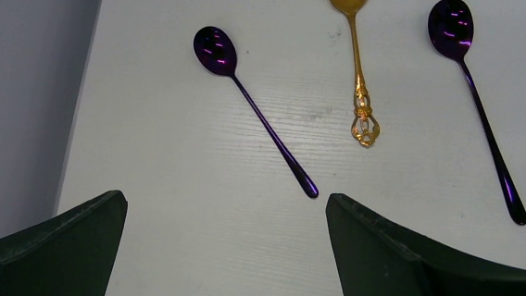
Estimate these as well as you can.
fingertips—the purple spoon at pixel (x=215, y=50) distance (inches)?
=> 10.1
